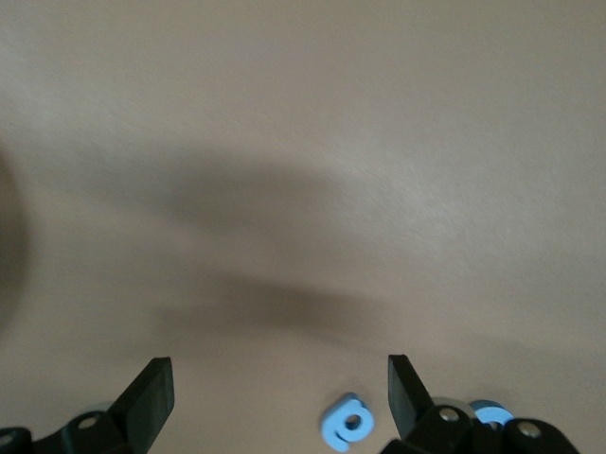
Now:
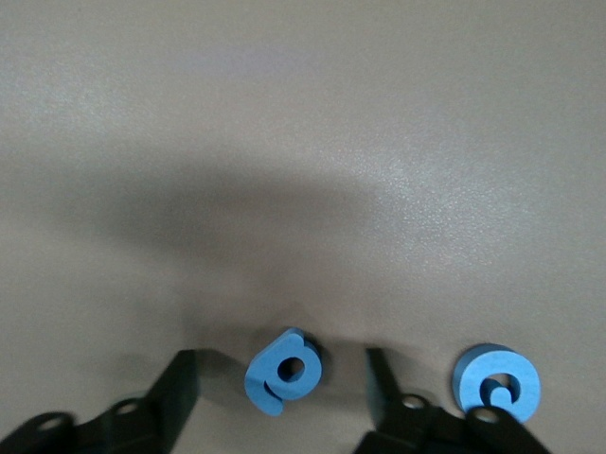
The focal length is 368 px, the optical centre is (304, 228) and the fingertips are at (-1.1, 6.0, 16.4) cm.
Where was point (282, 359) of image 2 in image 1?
[347, 416]
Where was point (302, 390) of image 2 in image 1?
[361, 435]
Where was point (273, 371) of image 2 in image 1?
[341, 423]
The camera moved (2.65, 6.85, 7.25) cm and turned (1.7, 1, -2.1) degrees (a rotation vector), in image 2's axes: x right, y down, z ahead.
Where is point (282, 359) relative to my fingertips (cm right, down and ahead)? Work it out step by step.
Same point in image 1: (347, 416)
Lens distortion: small
With the camera's turn undone = (347, 416) rotated by (-1.7, -1, 2.1) degrees = (334, 431)
Shift in y = 431 - 359 = 72 px
Pixels from centre = 431 - 228 = 203 px
Depth = (focal length * move down - pixels from centre * move ahead) / shift = (368 * 6.85 - 203 * 7.25) / 72 = (2520.8 - 1471.75) / 72 = 1049.05 / 72 = 14.6 cm
Right of the camera = (x - centre x) * depth / focal length = (282 - 304) * 14.6 / 368 = -0.9 cm
Down from the camera = (y - centre y) * depth / focal length = (359 - 228) * 14.6 / 368 = 5.2 cm
From the fingertips = (right, down, depth) - fingertips = (-0.9, 5.2, 14.6) - (-1.1, 6.0, 16.4) = (0.2, -0.8, -1.8) cm
Between the fingers? yes
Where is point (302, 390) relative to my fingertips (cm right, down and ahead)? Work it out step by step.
Same point in image 1: (361, 435)
Lens distortion: small
With the camera's turn undone = (361, 435) rotated by (-1.7, -1, 2.1) degrees = (347, 451)
Shift in y = 451 - 390 = 61 px
Pixels from centre = 451 - 228 = 223 px
Depth = (focal length * move down - pixels from centre * move ahead) / shift = (368 * 6.85 - 223 * 7.25) / 61 = (2520.8 - 1616.75) / 61 = 904.05 / 61 = 14.8 cm
Right of the camera = (x - centre x) * depth / focal length = (302 - 304) * 14.8 / 368 = -0.1 cm
Down from the camera = (y - centre y) * depth / focal length = (390 - 228) * 14.8 / 368 = 6.5 cm
From the fingertips = (right, down, depth) - fingertips = (-0.1, 6.5, 14.8) - (-1.1, 6.0, 16.4) = (1.0, 0.5, -1.6) cm
Between the fingers? yes
